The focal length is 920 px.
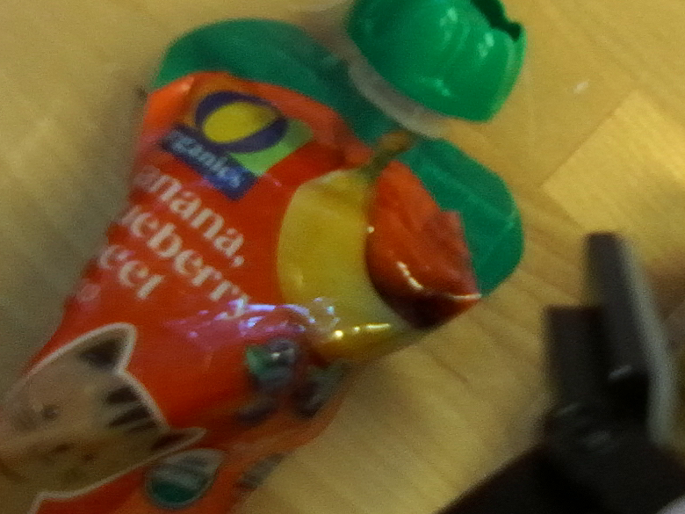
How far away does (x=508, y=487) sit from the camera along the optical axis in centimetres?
10.7

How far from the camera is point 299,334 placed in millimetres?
160

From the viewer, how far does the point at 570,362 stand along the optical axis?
12.6cm

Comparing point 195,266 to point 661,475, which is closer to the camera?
point 661,475

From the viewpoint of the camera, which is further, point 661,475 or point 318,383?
point 318,383

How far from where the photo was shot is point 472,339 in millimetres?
183

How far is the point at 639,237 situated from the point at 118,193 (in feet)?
0.341

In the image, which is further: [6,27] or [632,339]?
[6,27]

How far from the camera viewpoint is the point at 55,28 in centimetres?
19.1

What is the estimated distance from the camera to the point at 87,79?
191 mm

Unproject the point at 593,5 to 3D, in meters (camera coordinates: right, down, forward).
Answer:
(0.048, -0.048, 0.171)

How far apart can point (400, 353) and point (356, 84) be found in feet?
0.183

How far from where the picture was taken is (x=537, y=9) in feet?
0.568

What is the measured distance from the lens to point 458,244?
16.8 cm

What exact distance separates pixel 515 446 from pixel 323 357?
0.049m

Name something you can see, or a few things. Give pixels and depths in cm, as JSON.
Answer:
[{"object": "green cap", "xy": [436, 42], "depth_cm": 14.8}]

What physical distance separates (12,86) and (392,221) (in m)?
0.083

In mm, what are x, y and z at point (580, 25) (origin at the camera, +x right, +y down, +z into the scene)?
(46, -45, 172)
